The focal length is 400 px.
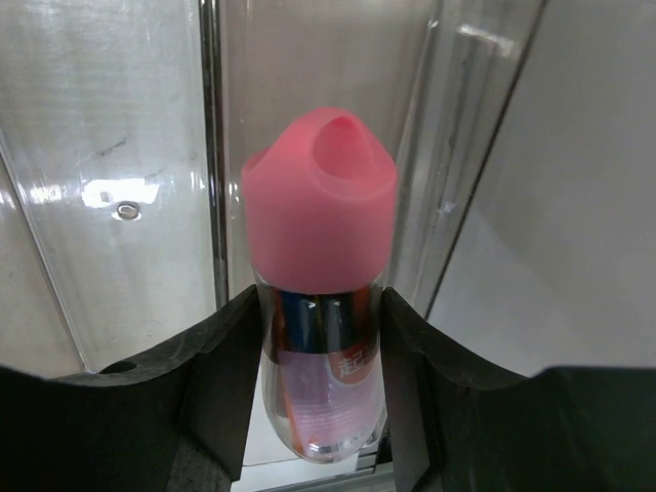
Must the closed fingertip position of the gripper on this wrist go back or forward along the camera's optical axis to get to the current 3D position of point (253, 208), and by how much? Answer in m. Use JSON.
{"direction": "back", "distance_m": 0.027}

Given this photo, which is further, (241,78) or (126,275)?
(126,275)

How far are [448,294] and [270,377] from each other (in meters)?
0.14

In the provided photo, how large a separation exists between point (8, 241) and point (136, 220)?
0.05m

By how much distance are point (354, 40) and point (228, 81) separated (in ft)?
0.16

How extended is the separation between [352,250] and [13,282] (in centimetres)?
16.1

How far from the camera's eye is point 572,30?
5.98 inches

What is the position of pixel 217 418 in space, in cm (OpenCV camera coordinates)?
(-2.7, 4.0, 9.0)

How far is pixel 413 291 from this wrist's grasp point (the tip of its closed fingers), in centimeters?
10.6

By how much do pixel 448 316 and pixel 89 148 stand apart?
21.5 cm

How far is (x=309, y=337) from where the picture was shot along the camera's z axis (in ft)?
0.43

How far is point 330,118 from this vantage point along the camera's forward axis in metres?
0.12

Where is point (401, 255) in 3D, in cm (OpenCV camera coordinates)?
(3.5, 0.7, 22.0)

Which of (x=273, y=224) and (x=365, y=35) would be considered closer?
(x=273, y=224)

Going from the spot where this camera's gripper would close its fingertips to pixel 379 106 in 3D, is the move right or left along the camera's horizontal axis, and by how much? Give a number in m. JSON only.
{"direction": "right", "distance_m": 0.023}

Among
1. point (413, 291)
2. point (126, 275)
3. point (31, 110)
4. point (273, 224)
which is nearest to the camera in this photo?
point (273, 224)

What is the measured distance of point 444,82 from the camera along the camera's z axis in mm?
166

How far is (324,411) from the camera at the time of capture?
5.51 inches

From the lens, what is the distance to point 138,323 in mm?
209

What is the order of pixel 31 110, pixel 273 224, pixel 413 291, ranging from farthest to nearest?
pixel 413 291, pixel 31 110, pixel 273 224

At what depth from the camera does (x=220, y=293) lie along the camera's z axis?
0.21 metres

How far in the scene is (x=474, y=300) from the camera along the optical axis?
0.776ft

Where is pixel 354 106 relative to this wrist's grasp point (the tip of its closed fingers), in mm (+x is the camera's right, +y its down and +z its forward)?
(13, -75, 14)

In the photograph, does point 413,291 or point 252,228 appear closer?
point 252,228

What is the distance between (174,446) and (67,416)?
26 millimetres

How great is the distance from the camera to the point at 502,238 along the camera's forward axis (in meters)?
0.21

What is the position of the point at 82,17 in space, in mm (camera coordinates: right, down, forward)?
(-81, -72, 126)
